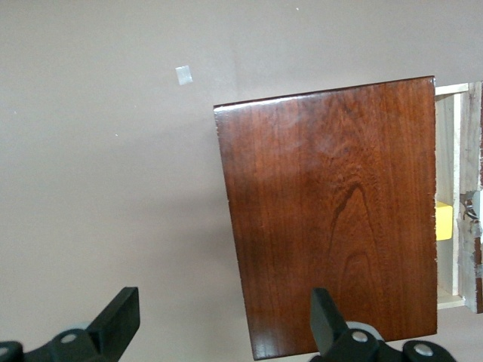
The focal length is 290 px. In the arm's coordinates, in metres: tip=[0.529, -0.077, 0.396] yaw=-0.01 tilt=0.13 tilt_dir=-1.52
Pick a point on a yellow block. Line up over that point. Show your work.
Yellow block: pixel (443, 210)
Spot straight below the gripper: (233, 200)
Gap right in the image ≈ 0.292 m
Gap up in the image ≈ -0.034 m
Image right, in the arm's axes = (cos(yaw), sin(yaw)) = (cos(-0.01), sin(-0.01)) = (1.000, -0.010)
Image up, in the arm's axes = (-sin(yaw), cos(yaw)) = (0.010, 1.000)
Move = gap right · image right + gap up · image up = 0.292 · (1.000, -0.010) + (-0.034) · (0.010, 1.000) = (0.292, -0.037) m
Goal = tip + move = (0.529, -0.077) + (0.292, -0.037) = (0.821, -0.114) m
Length of the move = √(0.292² + (-0.037)²) = 0.294 m
Already lined up (within 0.02 m)? 0.294 ≥ 0.02, so no
